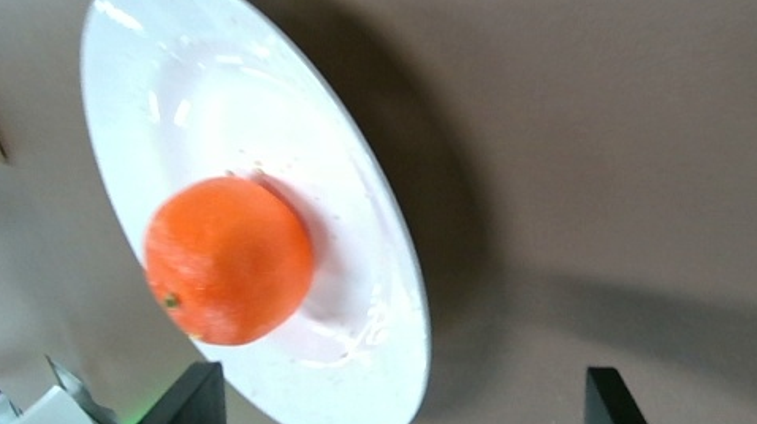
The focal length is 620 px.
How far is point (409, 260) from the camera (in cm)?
20.8
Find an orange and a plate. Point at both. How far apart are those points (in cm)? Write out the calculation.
Orange: at (227, 246), depth ~ 25.1 cm
Plate: at (198, 90), depth ~ 28.6 cm
Offset in the image plane ~ 7.2 cm
Depth offset = 28.6 - 25.1 = 3.5 cm
Total distance = sqrt(offset in the image plane**2 + depth offset**2) = sqrt(7.2**2 + 3.5**2) = 8.0 cm
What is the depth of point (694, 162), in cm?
16.4
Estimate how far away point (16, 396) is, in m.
1.060
